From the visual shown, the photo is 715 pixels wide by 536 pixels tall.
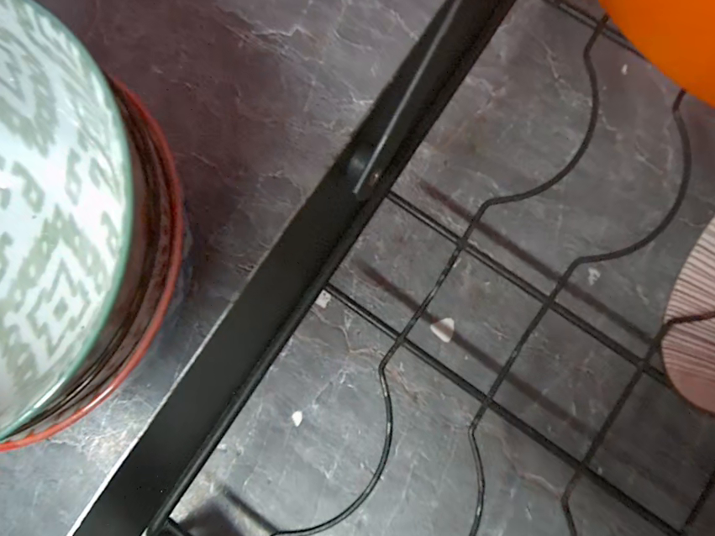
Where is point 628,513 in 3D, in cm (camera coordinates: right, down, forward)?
(9.5, 8.0, 18.9)

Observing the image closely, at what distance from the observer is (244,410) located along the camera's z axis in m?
0.215

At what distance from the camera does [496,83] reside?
0.226 metres

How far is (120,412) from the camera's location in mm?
222

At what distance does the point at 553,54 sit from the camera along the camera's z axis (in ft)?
0.738

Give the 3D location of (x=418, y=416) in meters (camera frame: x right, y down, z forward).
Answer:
(0.023, 0.051, 0.206)

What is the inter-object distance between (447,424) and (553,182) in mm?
89

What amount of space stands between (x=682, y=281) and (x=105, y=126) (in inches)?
7.29

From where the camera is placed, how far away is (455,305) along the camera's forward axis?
0.211 meters

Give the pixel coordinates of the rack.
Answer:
(365, 143)

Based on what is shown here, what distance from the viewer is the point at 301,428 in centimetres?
21.1

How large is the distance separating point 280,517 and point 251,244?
97 millimetres

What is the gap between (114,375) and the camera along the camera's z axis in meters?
0.167

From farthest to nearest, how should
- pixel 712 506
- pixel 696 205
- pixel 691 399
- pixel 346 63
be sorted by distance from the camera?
1. pixel 346 63
2. pixel 696 205
3. pixel 712 506
4. pixel 691 399

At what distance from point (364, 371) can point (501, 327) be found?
0.053 metres

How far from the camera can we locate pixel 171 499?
0.193 metres

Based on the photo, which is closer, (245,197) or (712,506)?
(712,506)
